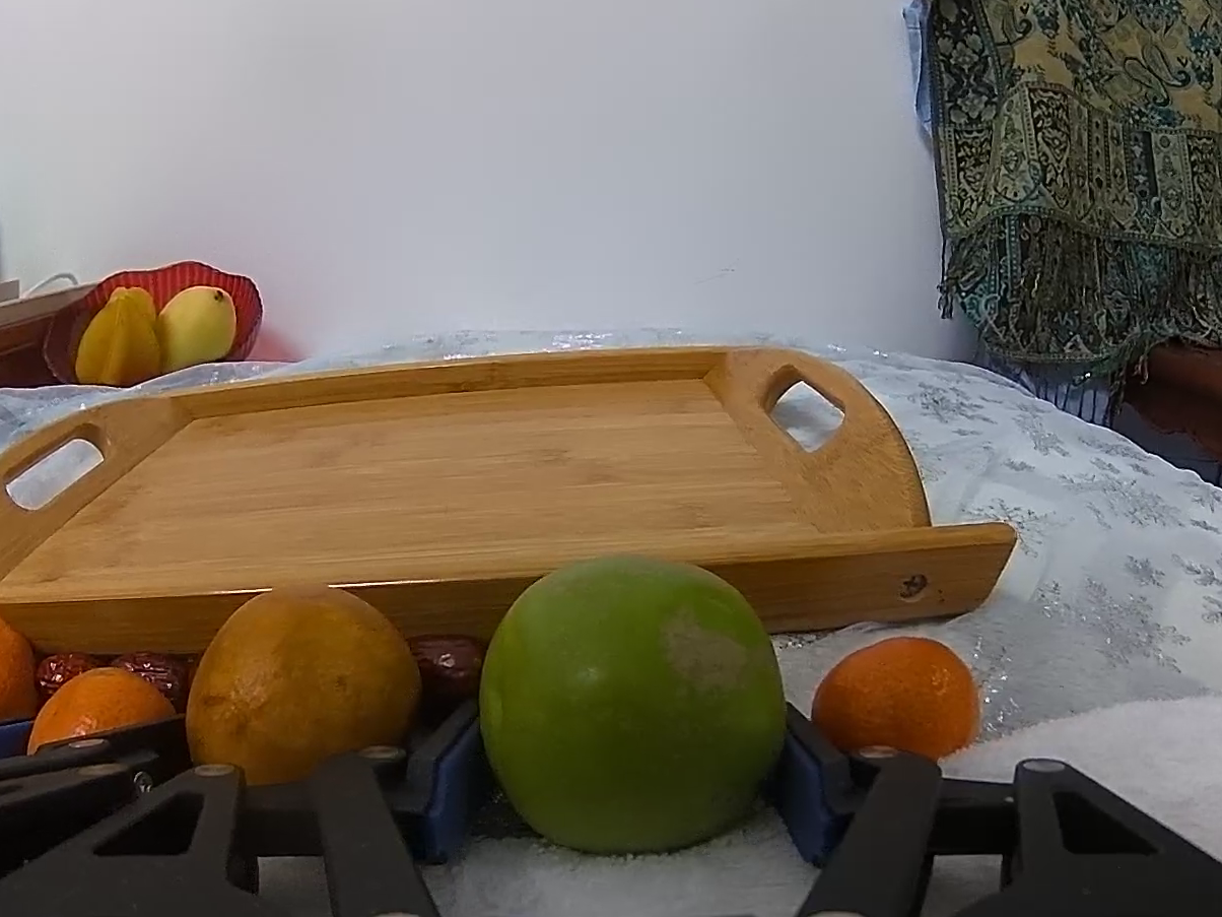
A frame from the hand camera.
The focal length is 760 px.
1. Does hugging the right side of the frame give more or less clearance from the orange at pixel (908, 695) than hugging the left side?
less
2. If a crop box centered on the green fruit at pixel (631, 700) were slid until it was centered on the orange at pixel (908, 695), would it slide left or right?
right
